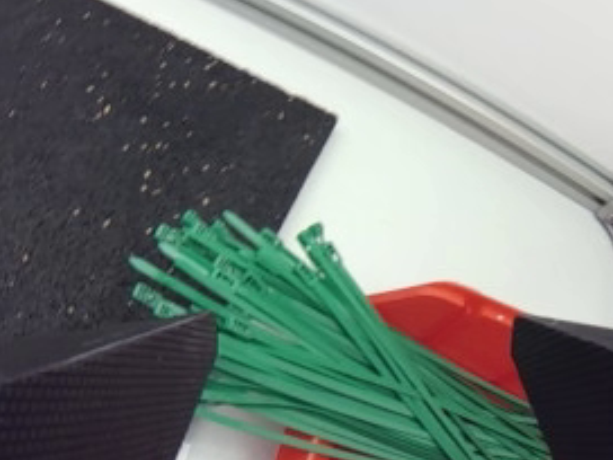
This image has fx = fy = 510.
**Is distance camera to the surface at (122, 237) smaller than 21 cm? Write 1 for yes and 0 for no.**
0

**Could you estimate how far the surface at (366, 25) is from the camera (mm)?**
Approx. 502 mm

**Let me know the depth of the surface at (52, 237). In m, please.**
Approx. 0.326 m

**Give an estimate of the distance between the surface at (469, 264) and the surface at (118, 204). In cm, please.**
Approx. 29.5 cm

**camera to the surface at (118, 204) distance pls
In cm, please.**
Approx. 35.3 cm

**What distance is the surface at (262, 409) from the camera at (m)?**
Approx. 0.245 m

